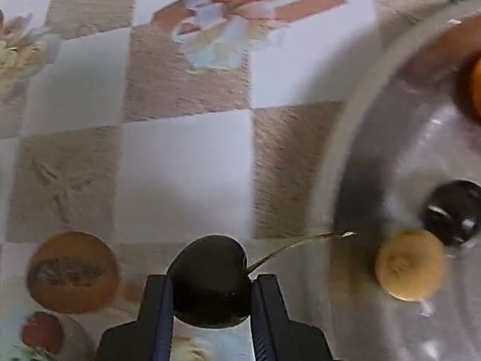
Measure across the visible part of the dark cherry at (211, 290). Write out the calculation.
Physical size: about 2.7 cm
Edge pixels: (202, 237), (218, 328)
Size in pixels = sqrt((218 - 202)^2 + (328 - 237)^2) = 92 px
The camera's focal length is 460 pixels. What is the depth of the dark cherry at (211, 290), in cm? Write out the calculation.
Depth = focal length * physical size / size in pixels = 460 * 2.7 / 92 = 13.5 cm
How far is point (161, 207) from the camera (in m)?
0.207
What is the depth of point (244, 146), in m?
0.206
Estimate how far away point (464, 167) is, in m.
0.173
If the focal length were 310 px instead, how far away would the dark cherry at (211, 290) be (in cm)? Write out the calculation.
Depth = focal length * physical size / size in pixels = 310 * 2.7 / 92 = 9.1 cm
